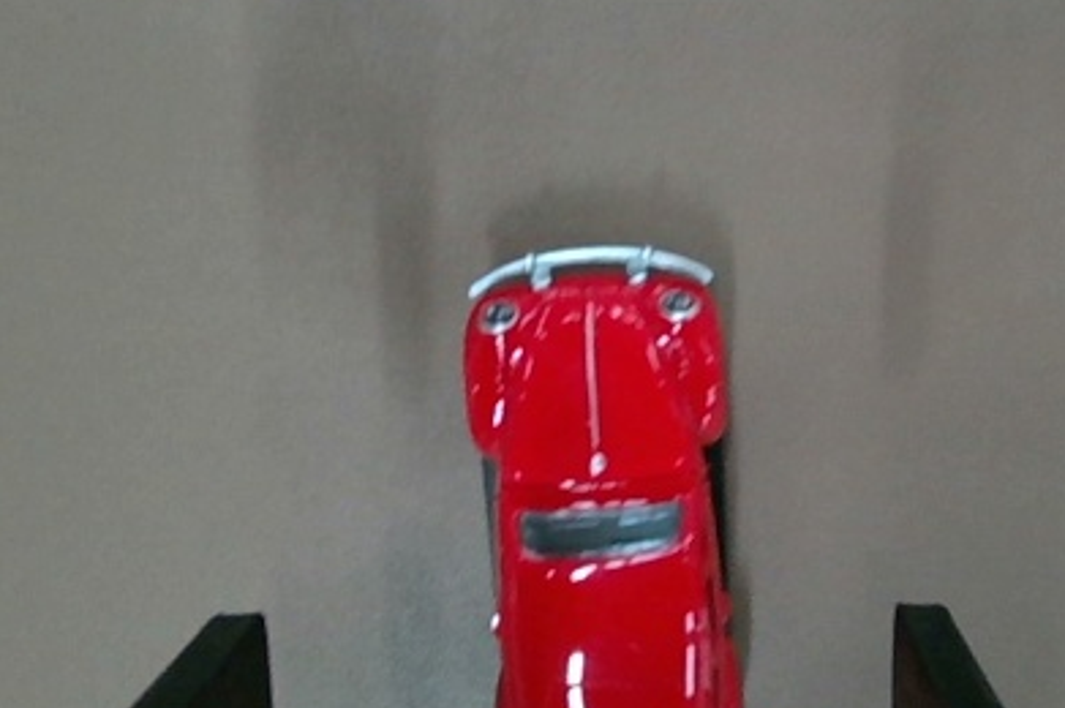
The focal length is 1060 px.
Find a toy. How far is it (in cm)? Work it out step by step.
Location: (595, 562)
Endpoints: (490, 558), (719, 541)
Size in the image = √((719 - 490)² + (558 - 541)²) = 230 px
True size ≈ 3.9 cm
Depth = focal length × true size / size in the image = 1060 × 3.9 / 230 = 18.0 cm
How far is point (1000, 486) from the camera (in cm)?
20.6
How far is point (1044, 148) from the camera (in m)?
0.20
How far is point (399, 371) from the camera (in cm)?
19.6
